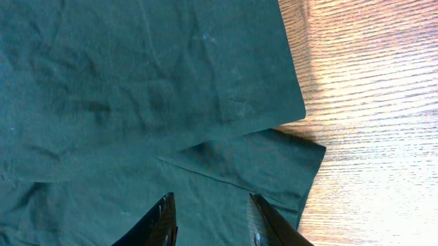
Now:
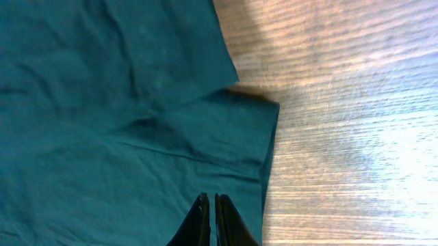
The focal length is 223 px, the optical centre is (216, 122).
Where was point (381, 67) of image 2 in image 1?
[358, 123]
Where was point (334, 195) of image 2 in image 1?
[324, 223]
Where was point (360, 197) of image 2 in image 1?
[345, 226]
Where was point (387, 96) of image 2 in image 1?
[363, 144]
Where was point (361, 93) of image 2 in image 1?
[344, 141]
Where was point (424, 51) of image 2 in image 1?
[387, 115]
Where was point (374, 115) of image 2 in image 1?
[354, 158]
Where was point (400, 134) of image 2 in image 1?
[375, 175]
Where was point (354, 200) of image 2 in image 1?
[341, 229]
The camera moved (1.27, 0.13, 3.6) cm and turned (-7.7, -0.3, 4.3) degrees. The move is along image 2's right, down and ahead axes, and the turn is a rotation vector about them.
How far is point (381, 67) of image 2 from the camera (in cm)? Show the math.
In image 1: (358, 123)
Lens distortion: small
With the camera's turn undone = (358, 123) rotated by (7.7, 0.3, -4.3) degrees = (360, 82)
Parallax in x = 360 - 381 = -21 px
Pixels from centre = 360 - 216 = 144 px
Depth = (focal length * move right - pixels from centre * move ahead) / parallax = (223 * 1.27 - 144 * 3.6) / (-21) = (283.21 - 518.4) / (-21) = -235.19 / (-21) = 11.2 cm
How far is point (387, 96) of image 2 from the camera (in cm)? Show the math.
In image 1: (363, 144)
Lens distortion: small
With the camera's turn undone = (363, 144) rotated by (7.7, 0.3, -4.3) degrees = (365, 103)
Parallax in x = 365 - 387 = -22 px
Pixels from centre = 365 - 216 = 149 px
Depth = (focal length * move right - pixels from centre * move ahead) / parallax = (223 * 1.27 - 149 * 3.6) / (-22) = (283.21 - 536.4) / (-22) = -253.19 / (-22) = 11.5 cm
